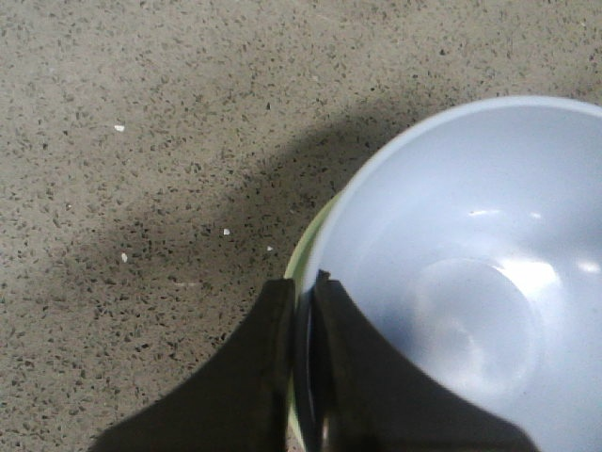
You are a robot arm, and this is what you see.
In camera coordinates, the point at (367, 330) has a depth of 9.1 centimeters.
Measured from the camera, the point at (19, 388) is 19.2 centimeters away.
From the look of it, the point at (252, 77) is 22.8 centimeters from the camera.
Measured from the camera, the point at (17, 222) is 20.1 centimeters away.
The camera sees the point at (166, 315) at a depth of 20.5 centimeters.
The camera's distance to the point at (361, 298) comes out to 15.8 centimeters.
